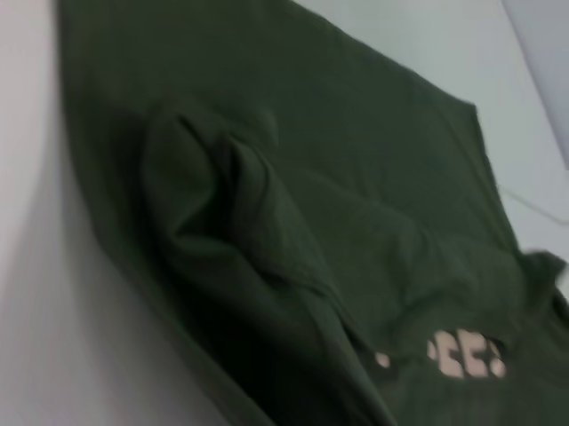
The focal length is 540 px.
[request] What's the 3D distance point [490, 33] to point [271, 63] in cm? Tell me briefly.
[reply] roughly 64.6 centimeters
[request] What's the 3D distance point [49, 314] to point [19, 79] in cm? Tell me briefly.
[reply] roughly 10.7 centimeters
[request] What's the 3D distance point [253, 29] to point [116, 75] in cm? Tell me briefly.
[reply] roughly 14.4 centimeters
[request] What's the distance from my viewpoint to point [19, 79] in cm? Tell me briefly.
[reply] Roughly 24.1 centimeters from the viewpoint.
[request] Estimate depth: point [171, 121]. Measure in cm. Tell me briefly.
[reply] It's 27.9 centimeters away.
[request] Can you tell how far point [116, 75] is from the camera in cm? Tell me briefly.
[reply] About 27.9 centimeters from the camera.
